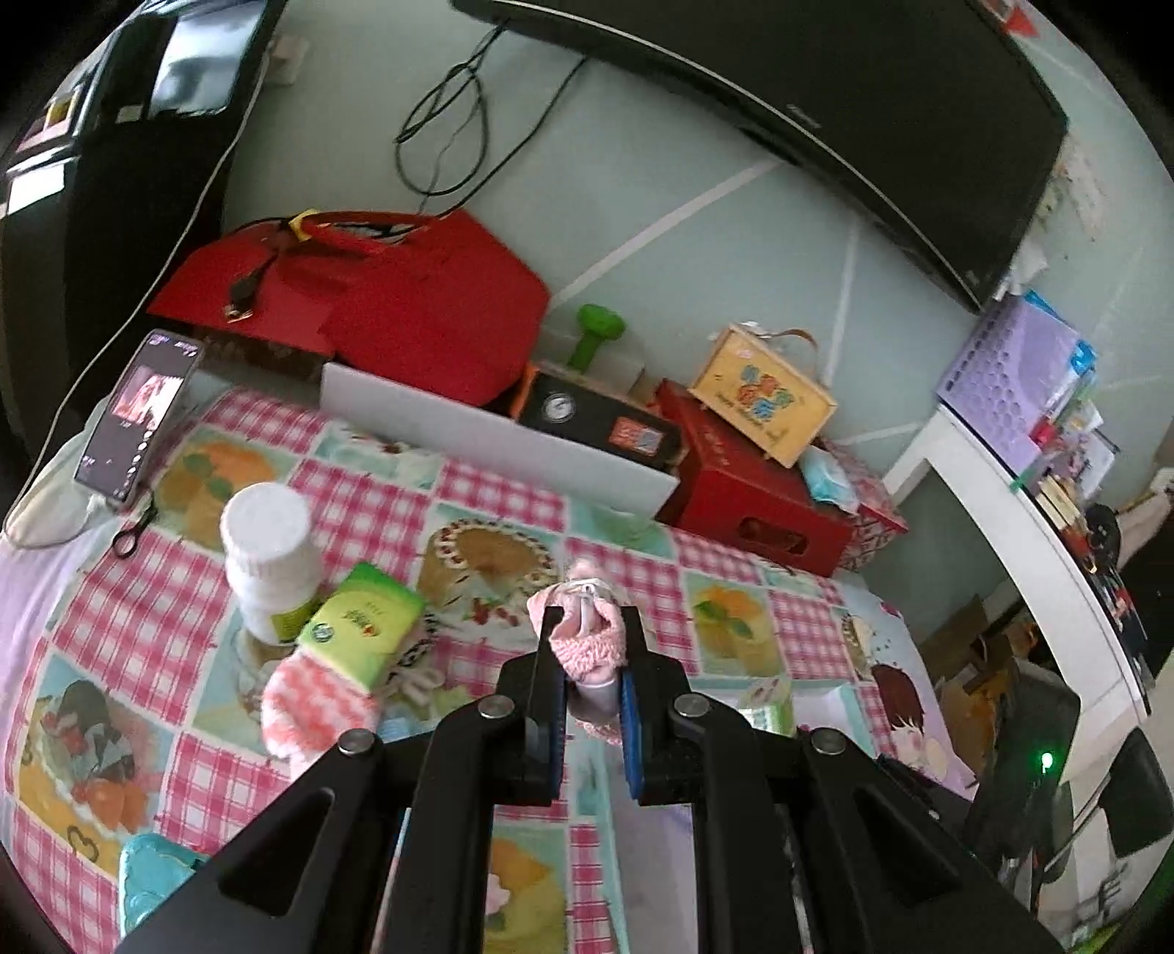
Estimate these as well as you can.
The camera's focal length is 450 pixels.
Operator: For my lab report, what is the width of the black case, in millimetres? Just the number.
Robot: 58
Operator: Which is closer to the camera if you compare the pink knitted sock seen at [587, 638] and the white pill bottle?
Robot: pink knitted sock
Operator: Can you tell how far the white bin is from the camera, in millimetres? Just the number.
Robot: 448
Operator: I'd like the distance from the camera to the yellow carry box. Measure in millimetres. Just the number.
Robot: 616
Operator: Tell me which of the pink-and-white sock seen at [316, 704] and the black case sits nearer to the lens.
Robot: pink-and-white sock
